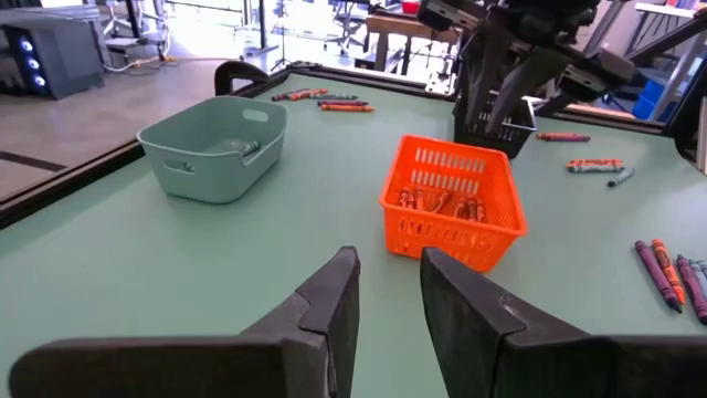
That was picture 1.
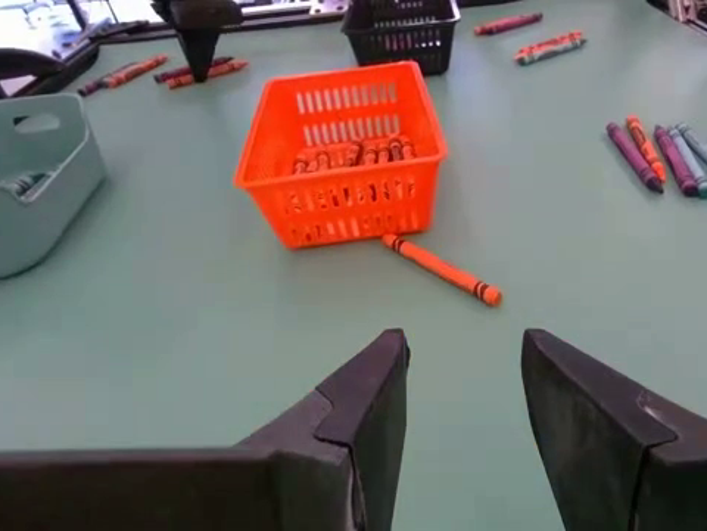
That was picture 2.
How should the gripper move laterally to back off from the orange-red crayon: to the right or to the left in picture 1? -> left
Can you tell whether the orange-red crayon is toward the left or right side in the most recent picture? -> right
